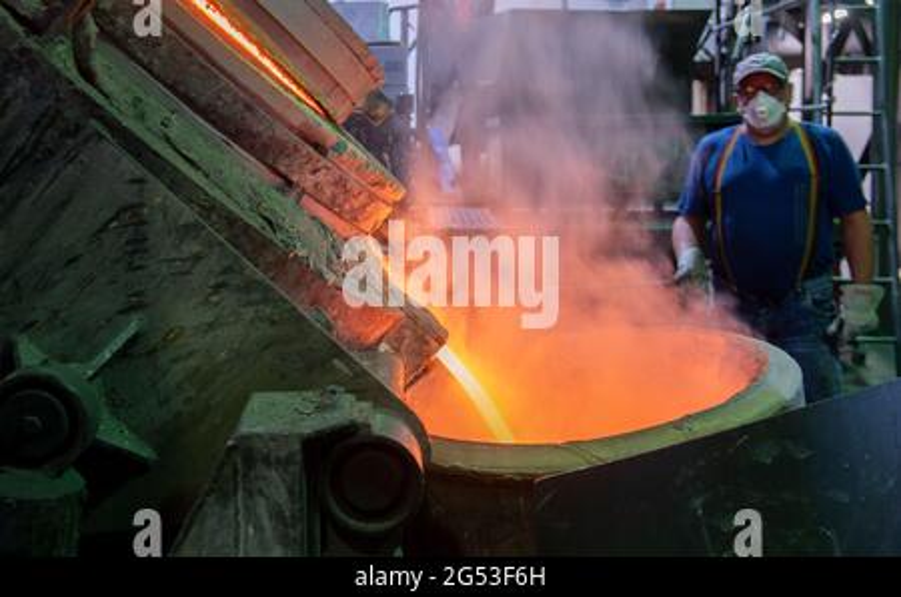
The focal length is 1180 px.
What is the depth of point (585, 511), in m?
2.497
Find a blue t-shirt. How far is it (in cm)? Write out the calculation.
Location: (771, 205)
Opposite edges: (709, 243), (851, 157)
Size in pixels = sqrt((851 - 709)^2 + (243 - 157)^2) = 166 px
True size ≈ 53.0 cm
Depth = focal length * true size / size in pixels = 1180 * 53.0 / 166 = 376.7 cm
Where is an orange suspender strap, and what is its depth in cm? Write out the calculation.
Location: (809, 201)
Opposite edges: (733, 289), (791, 121)
Size in pixels = sqrt((791 - 733)^2 + (289 - 121)^2) = 178 px
True size ≈ 56.3 cm
Depth = focal length * true size / size in pixels = 1180 * 56.3 / 178 = 373.2 cm
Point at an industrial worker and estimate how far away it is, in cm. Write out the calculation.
Location: (777, 225)
Opposite edges: (737, 65), (825, 397)
Size in pixels = sqrt((825 - 737)^2 + (397 - 65)^2) = 343 px
True size ≈ 110.0 cm
Depth = focal length * true size / size in pixels = 1180 * 110.0 / 343 = 378.4 cm
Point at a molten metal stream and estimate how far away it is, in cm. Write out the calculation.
Location: (477, 395)
Opposite edges: (443, 349), (511, 441)
Size in pixels = sqrt((511 - 443)^2 + (441 - 349)^2) = 114 px
True size ≈ 31.6 cm
Depth = focal length * true size / size in pixels = 1180 * 31.6 / 114 = 327.1 cm
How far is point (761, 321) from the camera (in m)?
3.763
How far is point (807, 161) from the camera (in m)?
3.738
